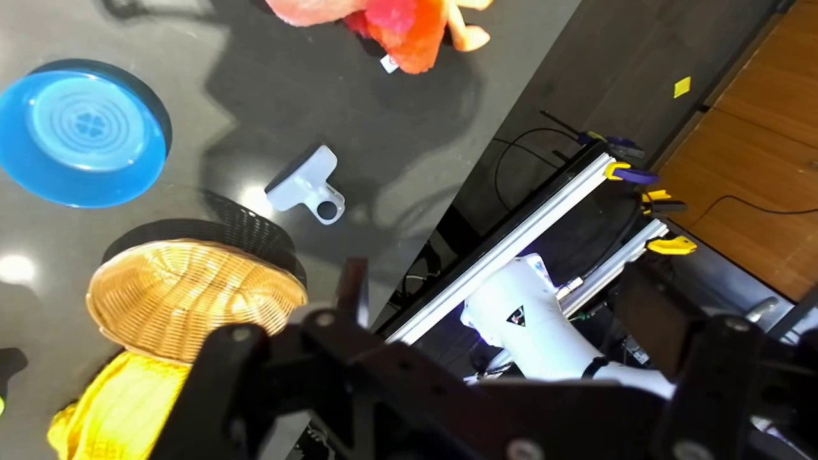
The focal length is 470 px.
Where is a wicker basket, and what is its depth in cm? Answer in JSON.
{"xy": [192, 294], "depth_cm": 54.6}
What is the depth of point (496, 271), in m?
0.828
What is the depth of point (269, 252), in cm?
55.8
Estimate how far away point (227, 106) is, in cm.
45.1
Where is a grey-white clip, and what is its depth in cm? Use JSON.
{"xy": [307, 186], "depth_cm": 50.8}
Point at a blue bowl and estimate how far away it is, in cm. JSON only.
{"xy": [83, 138], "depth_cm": 41.3}
